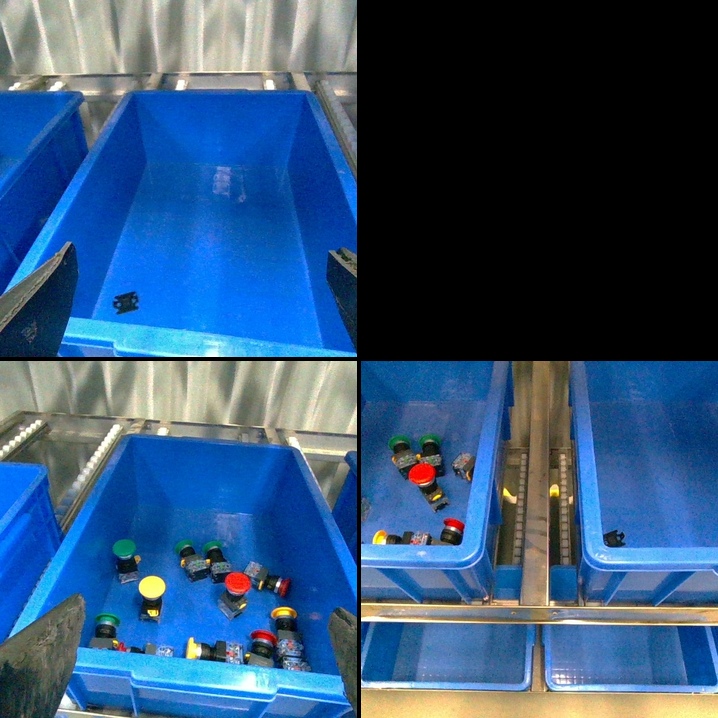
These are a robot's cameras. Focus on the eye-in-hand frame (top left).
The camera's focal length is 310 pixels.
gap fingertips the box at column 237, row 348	6.5 in
